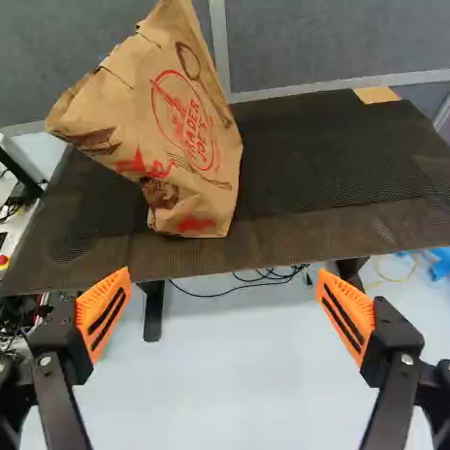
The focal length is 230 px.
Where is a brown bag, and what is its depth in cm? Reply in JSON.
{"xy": [149, 114], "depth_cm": 35.2}
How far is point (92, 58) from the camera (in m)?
0.699
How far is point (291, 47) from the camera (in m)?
0.715
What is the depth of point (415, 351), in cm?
11.1
